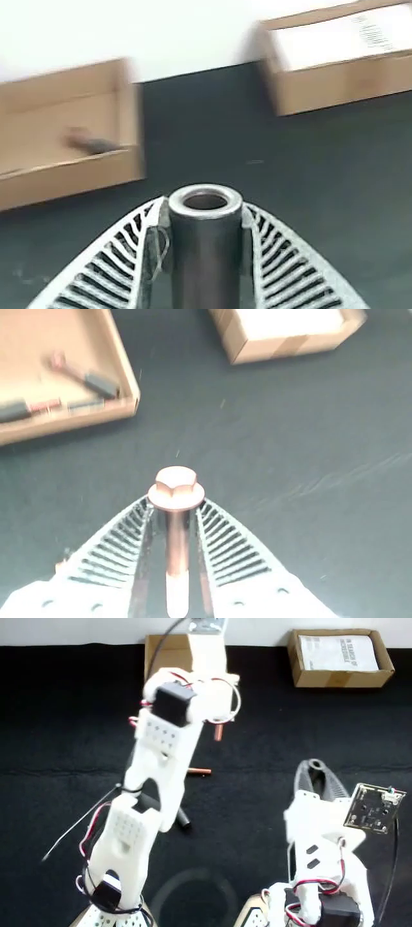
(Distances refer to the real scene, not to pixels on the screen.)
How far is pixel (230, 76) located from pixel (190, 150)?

0.137 m

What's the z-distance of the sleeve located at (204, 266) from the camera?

0.126 m

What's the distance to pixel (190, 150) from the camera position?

0.479 m

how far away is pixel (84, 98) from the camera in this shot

0.564 m

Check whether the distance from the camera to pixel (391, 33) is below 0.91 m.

yes

